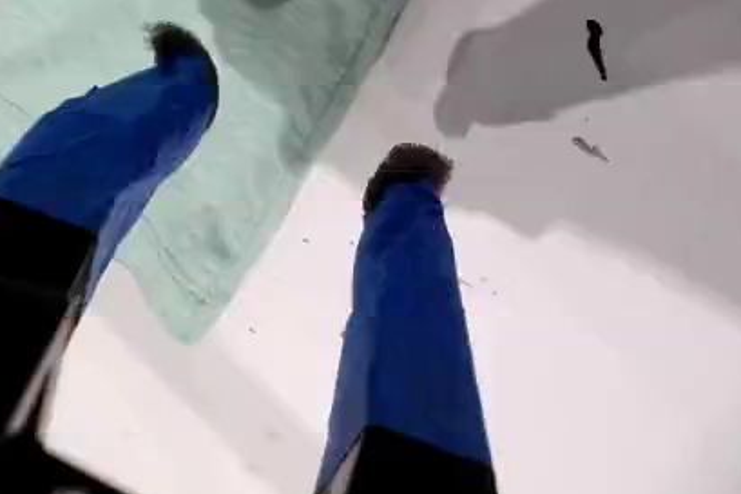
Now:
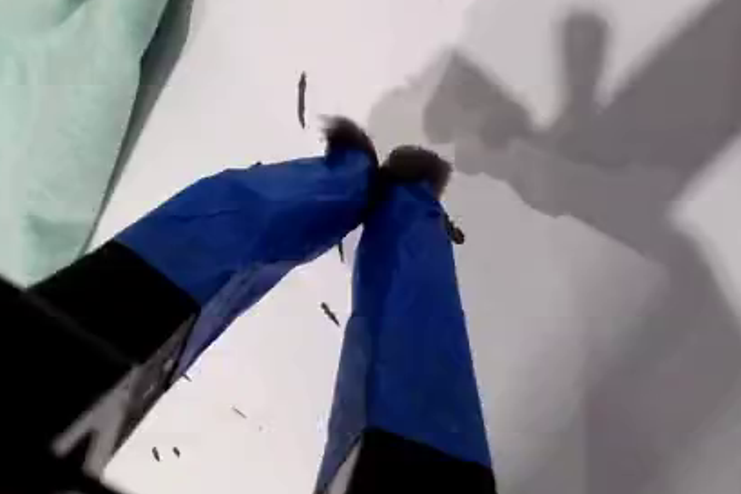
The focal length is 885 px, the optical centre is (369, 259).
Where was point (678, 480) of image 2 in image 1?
out of view
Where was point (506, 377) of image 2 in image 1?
out of view
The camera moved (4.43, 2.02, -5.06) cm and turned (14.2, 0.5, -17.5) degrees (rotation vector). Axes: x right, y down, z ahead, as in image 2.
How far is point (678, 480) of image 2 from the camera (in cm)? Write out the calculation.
Match in image 1: out of view, so can't triangulate
Depth ~ 17.0 cm
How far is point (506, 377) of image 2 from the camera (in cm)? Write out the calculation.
Match in image 1: out of view, so can't triangulate
Depth ~ 18.8 cm
